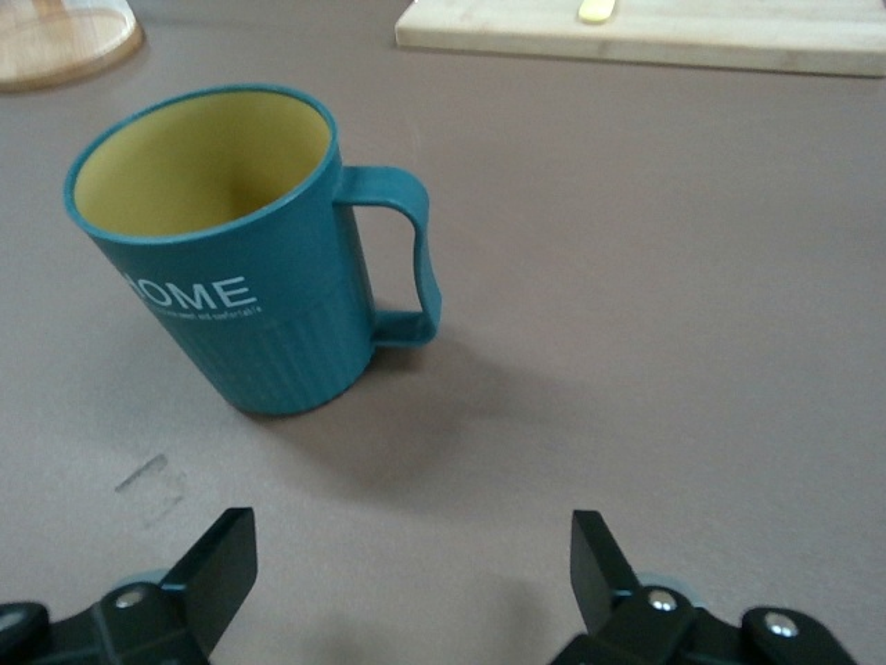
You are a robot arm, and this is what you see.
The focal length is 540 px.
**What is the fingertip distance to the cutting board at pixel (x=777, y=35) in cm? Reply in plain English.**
The gap between the jaw tips and the cutting board at pixel (x=777, y=35) is about 38.7 centimetres.

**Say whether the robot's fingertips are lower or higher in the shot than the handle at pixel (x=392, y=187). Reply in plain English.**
In the shot, the robot's fingertips appear lower than the handle at pixel (x=392, y=187).

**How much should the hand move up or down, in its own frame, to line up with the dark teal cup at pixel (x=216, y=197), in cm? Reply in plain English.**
The up/down move of the end effector in its own frame that lines it up with the dark teal cup at pixel (x=216, y=197) is 11.3 centimetres up.

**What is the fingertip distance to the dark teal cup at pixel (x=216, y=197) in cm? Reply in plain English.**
The gap between the jaw tips and the dark teal cup at pixel (x=216, y=197) is about 15.1 centimetres.

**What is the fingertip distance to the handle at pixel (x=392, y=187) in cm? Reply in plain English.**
The gap between the jaw tips and the handle at pixel (x=392, y=187) is about 10.9 centimetres.

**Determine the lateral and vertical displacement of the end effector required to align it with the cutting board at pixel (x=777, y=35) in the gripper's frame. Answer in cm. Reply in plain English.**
In the gripper frame, pointing the fingers straight at the cutting board at pixel (x=777, y=35) calls for a shift of 22.4 centimetres to the right and 24.2 centimetres up.

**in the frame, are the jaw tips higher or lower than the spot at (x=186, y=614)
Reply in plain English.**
The jaw tips are higher in the frame.

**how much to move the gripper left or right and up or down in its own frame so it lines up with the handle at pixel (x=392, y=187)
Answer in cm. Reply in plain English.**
In gripper coordinates, pointing the fingers straight at the handle at pixel (x=392, y=187) calls for a shift of 0.7 centimetres to the left and 10.8 centimetres up.

